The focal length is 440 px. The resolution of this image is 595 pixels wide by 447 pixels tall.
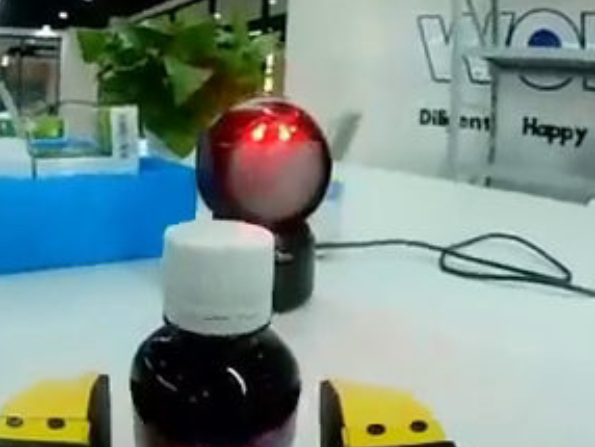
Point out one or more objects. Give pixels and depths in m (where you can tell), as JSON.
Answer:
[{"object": "black round scanner", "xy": [265, 175], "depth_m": 0.269}, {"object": "dark brown medicine bottle", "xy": [215, 418], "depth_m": 0.097}, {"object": "green plant", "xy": [182, 65], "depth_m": 0.569}, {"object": "black cable", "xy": [566, 275]}]

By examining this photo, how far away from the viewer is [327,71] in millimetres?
3076

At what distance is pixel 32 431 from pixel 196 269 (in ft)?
0.17

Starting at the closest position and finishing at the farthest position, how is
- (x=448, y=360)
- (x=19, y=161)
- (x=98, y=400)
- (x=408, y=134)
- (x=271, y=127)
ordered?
(x=98, y=400) → (x=448, y=360) → (x=271, y=127) → (x=19, y=161) → (x=408, y=134)

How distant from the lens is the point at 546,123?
2.14 metres

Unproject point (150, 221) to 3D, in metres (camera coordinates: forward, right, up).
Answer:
(0.360, -0.123, 0.000)

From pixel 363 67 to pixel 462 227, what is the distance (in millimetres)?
2579

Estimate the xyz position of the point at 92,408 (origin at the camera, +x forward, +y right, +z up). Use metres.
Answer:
(0.088, -0.045, -0.044)

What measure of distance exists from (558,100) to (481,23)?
0.62m

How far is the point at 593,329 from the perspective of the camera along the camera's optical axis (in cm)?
26.6

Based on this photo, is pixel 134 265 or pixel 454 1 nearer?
pixel 134 265

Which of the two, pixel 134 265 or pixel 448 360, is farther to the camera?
pixel 134 265

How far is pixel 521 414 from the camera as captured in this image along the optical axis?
0.19m

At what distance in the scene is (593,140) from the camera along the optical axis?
1.96m

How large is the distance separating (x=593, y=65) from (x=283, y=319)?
223.2 cm

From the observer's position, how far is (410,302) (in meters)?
0.32

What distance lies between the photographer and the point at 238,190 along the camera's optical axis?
0.884 feet

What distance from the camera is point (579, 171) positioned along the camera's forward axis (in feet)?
6.72
